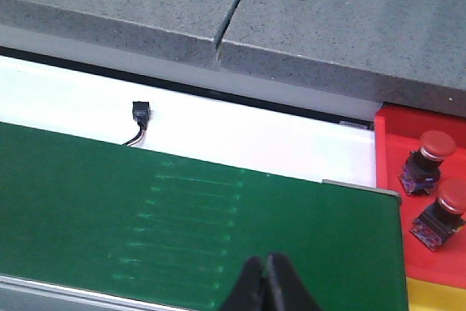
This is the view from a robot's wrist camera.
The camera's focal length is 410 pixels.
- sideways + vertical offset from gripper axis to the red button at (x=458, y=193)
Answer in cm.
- Aligning the claw with the red button at (x=458, y=193) in the gripper frame takes 18.0 centimetres right and 8.3 centimetres down.
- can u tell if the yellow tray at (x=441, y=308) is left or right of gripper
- It's right for the yellow tray at (x=441, y=308).
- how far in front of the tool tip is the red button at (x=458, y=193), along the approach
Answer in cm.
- Close to 26.4 centimetres.
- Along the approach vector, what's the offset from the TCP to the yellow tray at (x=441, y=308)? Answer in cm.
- About 22.6 centimetres.
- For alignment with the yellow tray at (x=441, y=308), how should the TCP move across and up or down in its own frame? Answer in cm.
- Move the gripper 16.4 centimetres right and 18.3 centimetres down.
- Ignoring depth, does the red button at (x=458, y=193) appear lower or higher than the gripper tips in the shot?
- In the shot, the red button at (x=458, y=193) appears higher than the gripper tips.
